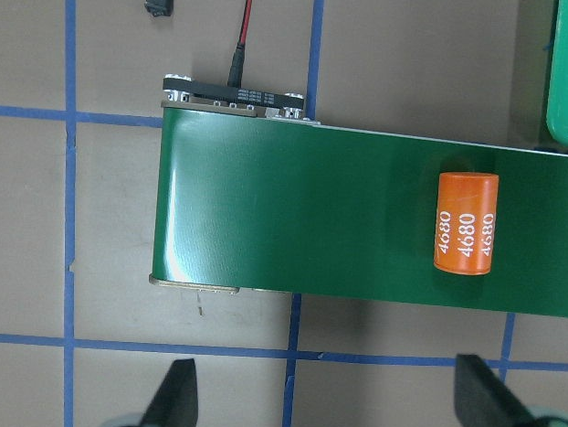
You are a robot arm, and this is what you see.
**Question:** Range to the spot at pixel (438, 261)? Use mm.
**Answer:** 357 millimetres.

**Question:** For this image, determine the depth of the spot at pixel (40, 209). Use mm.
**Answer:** 437 millimetres.

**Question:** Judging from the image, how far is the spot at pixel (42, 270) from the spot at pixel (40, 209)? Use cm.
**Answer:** 6.4 centimetres.

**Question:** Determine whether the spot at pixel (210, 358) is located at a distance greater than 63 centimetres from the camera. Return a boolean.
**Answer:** False

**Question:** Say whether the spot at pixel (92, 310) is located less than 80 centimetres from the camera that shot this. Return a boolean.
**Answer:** True

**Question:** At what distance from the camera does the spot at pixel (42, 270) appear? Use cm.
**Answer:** 44.6 centimetres.

